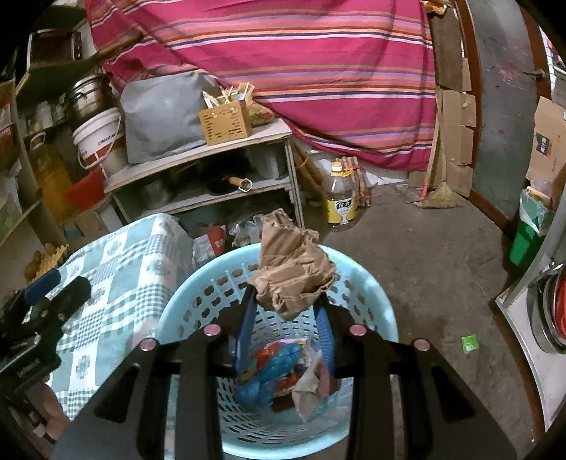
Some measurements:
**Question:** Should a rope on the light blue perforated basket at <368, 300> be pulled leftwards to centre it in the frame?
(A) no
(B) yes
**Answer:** (B) yes

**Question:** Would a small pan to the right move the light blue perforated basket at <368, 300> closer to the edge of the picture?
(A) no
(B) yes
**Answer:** (A) no

